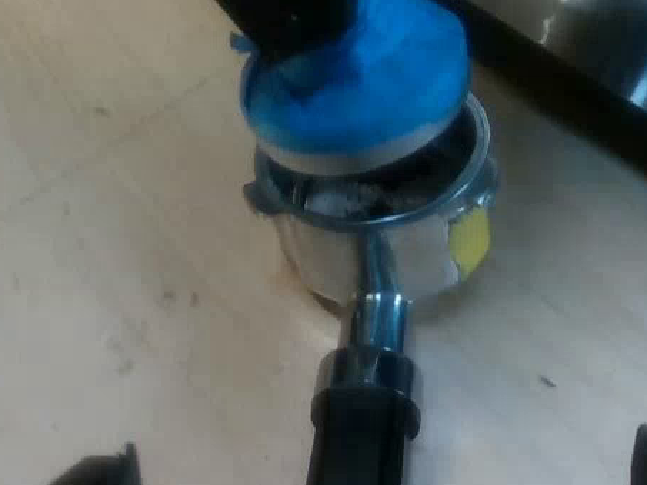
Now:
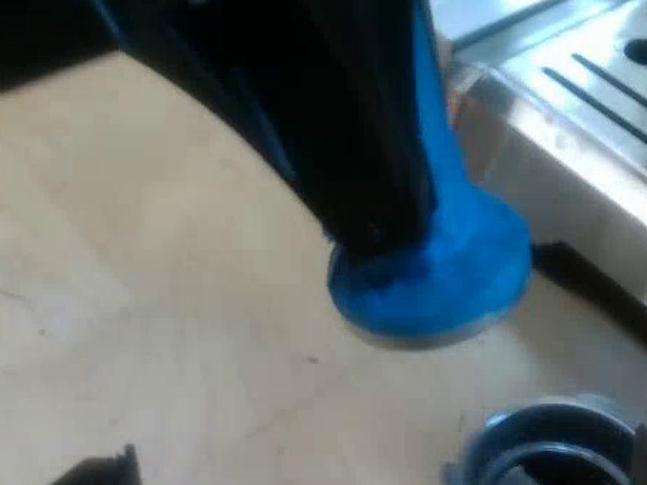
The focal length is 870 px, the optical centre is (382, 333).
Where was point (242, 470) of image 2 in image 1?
[21, 234]
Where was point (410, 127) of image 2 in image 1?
moved
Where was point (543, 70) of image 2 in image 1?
out of view
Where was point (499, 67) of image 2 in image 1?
out of view
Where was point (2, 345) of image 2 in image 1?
out of view
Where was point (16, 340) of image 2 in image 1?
out of view
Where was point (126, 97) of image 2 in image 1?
out of view
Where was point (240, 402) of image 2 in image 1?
[14, 164]
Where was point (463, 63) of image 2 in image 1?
out of view
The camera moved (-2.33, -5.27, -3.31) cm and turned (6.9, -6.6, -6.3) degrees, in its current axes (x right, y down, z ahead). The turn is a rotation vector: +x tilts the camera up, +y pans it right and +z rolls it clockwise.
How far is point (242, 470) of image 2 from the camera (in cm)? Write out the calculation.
Same point in image 1: (21, 234)
Lens distortion: small
With the camera's turn undone = (21, 234) rotated by (-6.9, 6.6, 6.3) degrees = (143, 309)
Shift in y = 309 - 470 = -161 px
Pixels from centre = 309 - 333 = -24 px
Depth = (focal length * move down - pixels from centre * move ahead) / shift = (870 * (-5.27) - (-24) * (-3.31)) / (-161) = (-4584.9 - 79.44) / (-161) = -4664.34 / (-161) = 29.0 cm
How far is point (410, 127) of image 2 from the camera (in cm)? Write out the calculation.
Same point in image 1: it moved, so can't triangulate
Depth by eye ~ 17.2 cm
